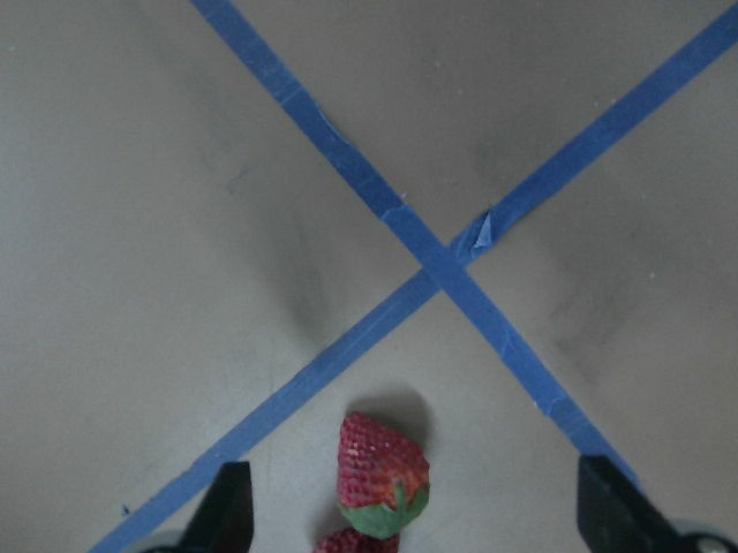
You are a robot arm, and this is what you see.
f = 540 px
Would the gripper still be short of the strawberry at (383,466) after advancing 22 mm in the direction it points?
nope
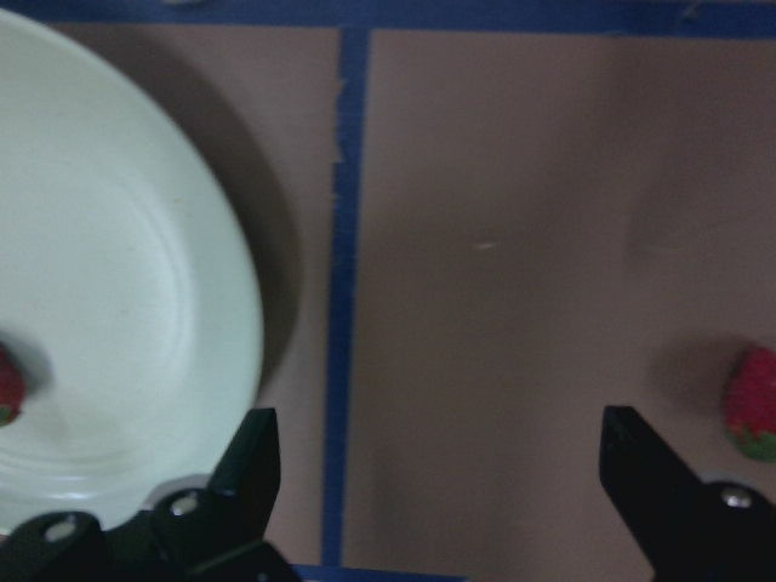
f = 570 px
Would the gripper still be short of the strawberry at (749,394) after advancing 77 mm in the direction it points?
nope
